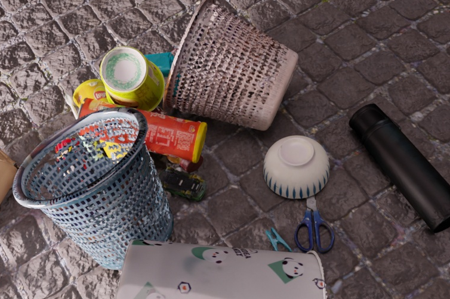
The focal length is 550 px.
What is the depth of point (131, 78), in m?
0.900
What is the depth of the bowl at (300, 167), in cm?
95.0
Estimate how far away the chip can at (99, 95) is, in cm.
103.2
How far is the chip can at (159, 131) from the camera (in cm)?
94.3
